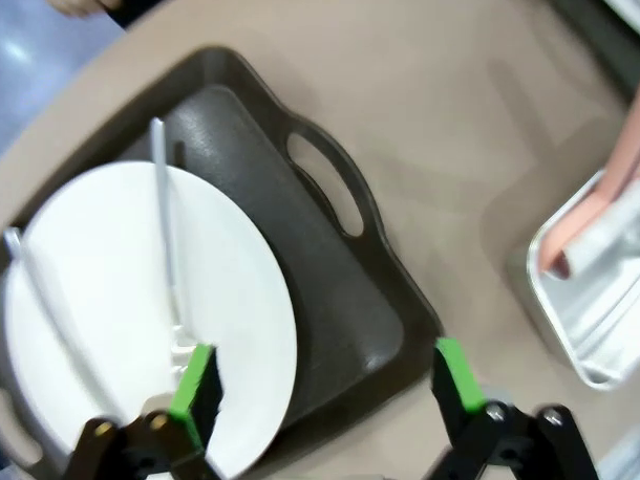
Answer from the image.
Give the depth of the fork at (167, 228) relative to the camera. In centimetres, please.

approx. 24.4 centimetres

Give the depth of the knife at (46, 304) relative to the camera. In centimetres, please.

approx. 24.9 centimetres

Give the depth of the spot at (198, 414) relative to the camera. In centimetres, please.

approx. 10.5 centimetres

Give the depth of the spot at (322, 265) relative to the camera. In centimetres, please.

approx. 25.9 centimetres

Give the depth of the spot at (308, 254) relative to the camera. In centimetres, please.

approx. 26.0 centimetres

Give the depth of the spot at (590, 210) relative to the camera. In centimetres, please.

approx. 20.0 centimetres

